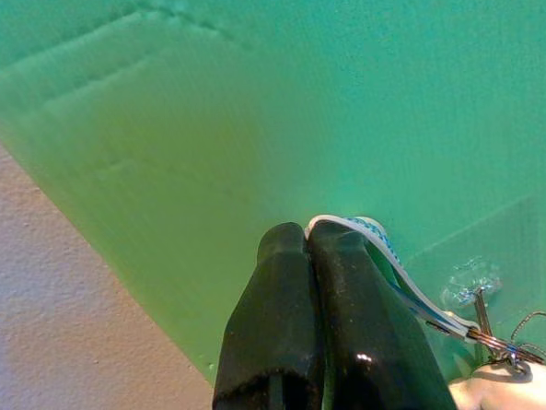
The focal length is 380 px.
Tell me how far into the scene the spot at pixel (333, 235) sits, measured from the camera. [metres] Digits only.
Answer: 0.091
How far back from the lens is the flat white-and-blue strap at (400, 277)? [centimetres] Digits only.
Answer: 11.5
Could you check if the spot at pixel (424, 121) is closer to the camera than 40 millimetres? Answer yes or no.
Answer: No.
